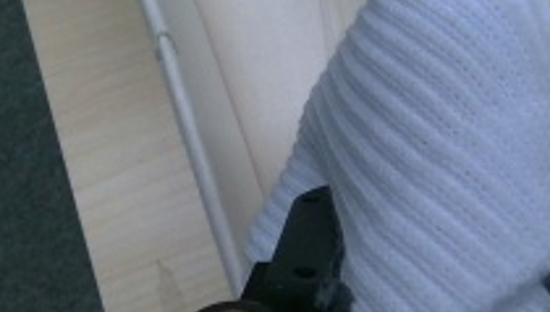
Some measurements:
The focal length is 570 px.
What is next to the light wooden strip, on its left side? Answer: A dark green surface
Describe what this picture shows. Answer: A close-up of a black gripper finger against pale bluish-white ribbed fabric, with a light wooden surface, a thin pale rod or edge and a dark green area to the left.
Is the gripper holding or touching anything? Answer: The black gripper appears to be touching a pale, ribbed piece of fabric.
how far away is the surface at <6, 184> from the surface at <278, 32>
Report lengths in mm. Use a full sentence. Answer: In the real scene, the surface at <278, 32> and the surface at <6, 184> are separated by 880 mm, point to point.
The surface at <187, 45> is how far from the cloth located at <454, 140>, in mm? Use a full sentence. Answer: The vector from the cloth located at <454, 140> to the surface at <187, 45> has a length of 165 mm.
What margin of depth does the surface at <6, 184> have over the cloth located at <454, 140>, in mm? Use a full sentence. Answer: From the camera, the surface at <6, 184> is more distant than the cloth located at <454, 140> by 964 mm.
